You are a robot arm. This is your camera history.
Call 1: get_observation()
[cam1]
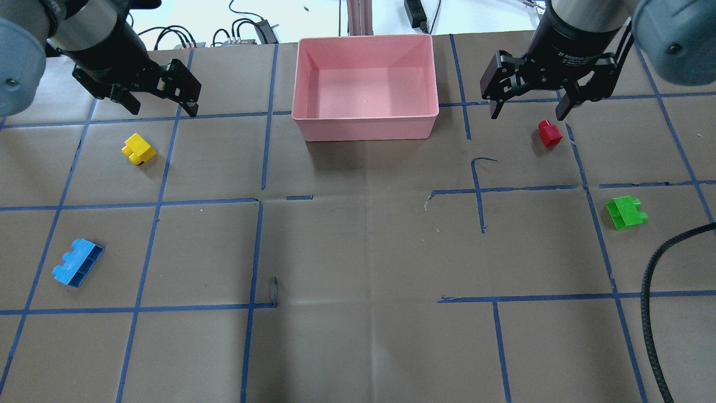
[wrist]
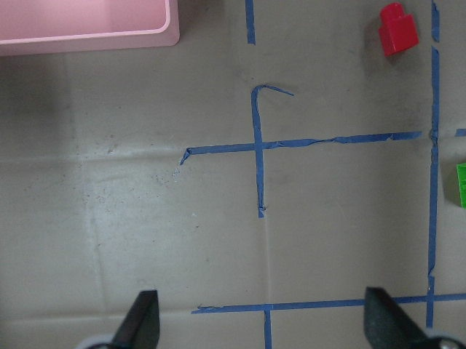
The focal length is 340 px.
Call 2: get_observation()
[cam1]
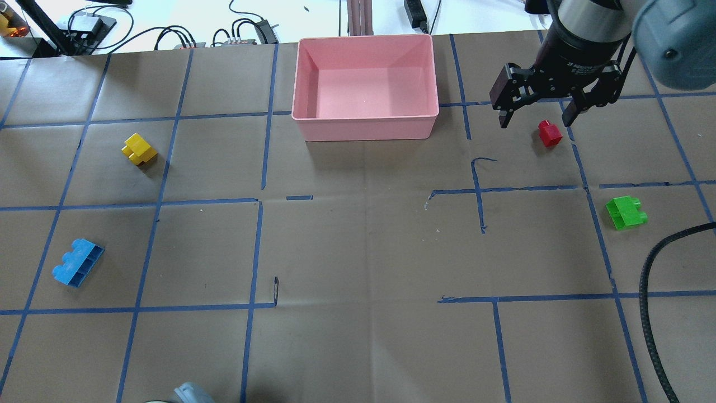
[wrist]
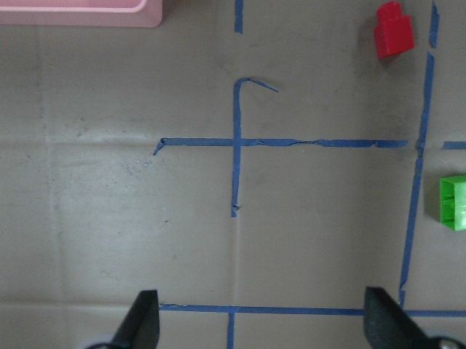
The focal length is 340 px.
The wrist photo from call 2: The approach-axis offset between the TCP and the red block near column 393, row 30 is 244 mm.
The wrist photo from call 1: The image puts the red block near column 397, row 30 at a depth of 405 mm.
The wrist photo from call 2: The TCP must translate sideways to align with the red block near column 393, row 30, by 167 mm right.
